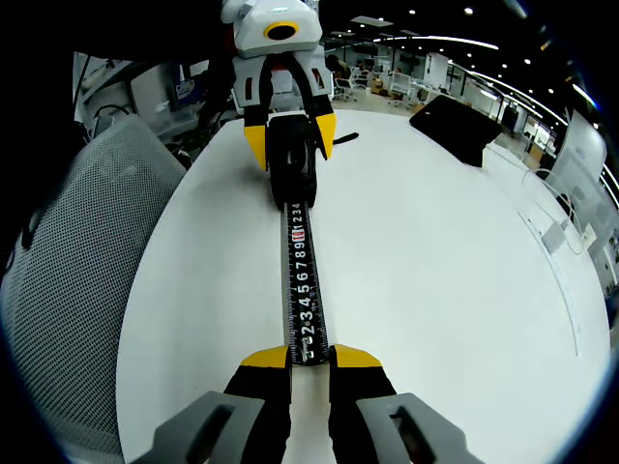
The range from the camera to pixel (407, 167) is 259 millimetres.
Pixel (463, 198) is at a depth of 218 millimetres.
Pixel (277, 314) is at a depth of 141 millimetres.
